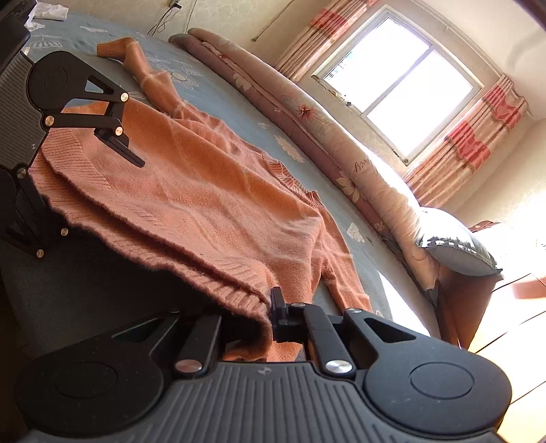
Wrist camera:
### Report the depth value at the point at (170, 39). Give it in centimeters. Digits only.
118.1

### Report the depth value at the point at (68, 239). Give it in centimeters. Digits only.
17.4

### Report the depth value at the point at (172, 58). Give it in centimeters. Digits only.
82.2

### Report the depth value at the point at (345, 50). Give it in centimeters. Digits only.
217.2

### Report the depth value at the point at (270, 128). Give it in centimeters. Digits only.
91.9

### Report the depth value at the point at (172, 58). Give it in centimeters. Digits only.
82.3

